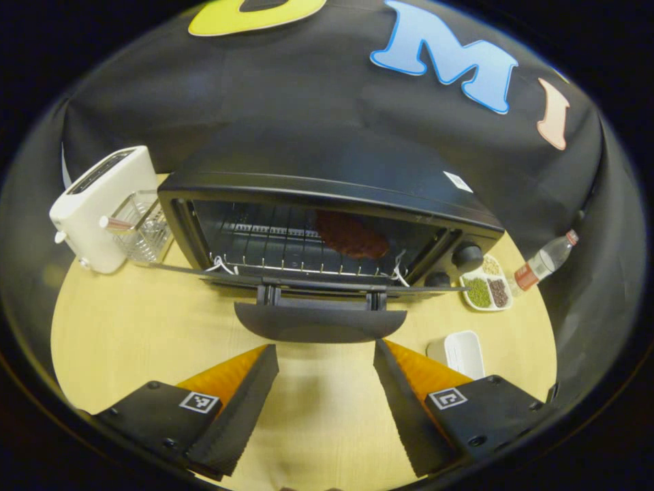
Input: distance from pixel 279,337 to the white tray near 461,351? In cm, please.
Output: 28.8 centimetres
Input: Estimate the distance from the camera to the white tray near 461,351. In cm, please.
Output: 24.8 centimetres
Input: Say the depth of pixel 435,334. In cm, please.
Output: 27.5 centimetres
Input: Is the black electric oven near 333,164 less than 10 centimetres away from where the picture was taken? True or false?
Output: False
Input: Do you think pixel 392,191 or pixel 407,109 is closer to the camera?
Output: Pixel 392,191
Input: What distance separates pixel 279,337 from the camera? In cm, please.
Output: 13.0 centimetres
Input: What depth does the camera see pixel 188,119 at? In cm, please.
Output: 34.3 centimetres
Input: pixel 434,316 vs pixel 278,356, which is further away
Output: Pixel 434,316
